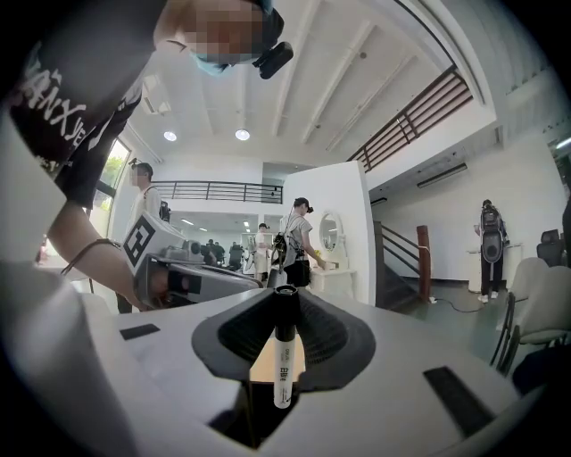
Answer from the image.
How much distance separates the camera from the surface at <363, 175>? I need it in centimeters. 136.6 centimeters from the camera.
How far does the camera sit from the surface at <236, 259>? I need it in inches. 169.0 inches or so.
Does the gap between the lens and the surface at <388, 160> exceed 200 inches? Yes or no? No
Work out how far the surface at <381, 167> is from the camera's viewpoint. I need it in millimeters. About 2338 millimeters.
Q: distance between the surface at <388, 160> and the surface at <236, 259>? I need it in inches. They're about 192.9 inches apart.
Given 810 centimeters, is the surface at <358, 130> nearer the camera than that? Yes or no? Yes
